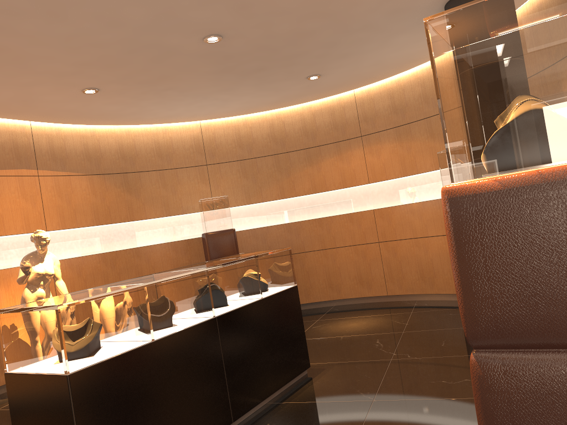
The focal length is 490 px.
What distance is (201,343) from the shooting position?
3.49m

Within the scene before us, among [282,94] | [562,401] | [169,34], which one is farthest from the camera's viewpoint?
[282,94]

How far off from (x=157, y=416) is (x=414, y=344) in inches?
117

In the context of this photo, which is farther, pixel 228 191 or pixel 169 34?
pixel 228 191

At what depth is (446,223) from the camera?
4.73 ft

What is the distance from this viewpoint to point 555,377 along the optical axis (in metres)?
1.31

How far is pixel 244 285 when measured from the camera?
4033 mm

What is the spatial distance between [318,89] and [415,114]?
144 centimetres

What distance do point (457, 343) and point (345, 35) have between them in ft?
11.0

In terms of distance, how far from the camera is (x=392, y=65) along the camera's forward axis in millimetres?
6566

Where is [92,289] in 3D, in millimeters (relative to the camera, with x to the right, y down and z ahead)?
(-1306, 525, 3362)

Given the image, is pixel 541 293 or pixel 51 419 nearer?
pixel 541 293

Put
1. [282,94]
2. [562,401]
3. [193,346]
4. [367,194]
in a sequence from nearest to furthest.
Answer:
[562,401] < [193,346] < [282,94] < [367,194]

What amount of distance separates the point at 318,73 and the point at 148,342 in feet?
14.5

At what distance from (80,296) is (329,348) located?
10.6 ft

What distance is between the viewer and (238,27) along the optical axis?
4.53m

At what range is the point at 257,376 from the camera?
3986 mm

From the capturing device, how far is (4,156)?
619cm

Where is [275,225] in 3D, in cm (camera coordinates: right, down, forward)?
(-13, 21, 809)

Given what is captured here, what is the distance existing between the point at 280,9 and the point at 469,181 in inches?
133

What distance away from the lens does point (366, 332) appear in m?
5.93

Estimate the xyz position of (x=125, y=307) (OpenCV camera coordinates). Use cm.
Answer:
(-96, 58, 298)

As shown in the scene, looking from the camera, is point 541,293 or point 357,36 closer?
point 541,293
